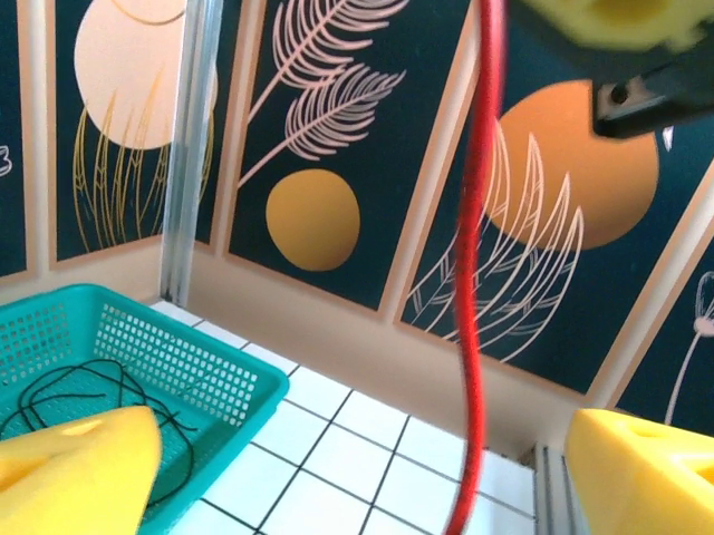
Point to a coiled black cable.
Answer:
(67, 391)

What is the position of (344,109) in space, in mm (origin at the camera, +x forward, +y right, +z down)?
(686, -17, -250)

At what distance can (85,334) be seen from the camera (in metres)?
0.62

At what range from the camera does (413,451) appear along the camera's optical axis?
2.067 feet

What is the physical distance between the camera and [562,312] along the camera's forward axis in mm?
654

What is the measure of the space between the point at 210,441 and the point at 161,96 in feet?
1.76

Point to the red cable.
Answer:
(466, 279)

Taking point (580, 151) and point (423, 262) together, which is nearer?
point (580, 151)

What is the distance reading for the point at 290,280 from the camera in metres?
0.81

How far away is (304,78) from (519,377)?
1.919 ft

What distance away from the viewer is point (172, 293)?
34.76 inches

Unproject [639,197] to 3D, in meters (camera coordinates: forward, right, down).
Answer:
(0.579, 0.377, -0.096)

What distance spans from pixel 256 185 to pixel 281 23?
260 mm

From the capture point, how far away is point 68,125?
582 mm

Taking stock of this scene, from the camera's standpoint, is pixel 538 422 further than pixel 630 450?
Yes

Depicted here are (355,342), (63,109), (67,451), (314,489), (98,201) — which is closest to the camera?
(67,451)

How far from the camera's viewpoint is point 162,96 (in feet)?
2.33

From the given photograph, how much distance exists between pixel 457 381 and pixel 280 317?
341 millimetres

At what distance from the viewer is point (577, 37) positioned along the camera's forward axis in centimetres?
8.3
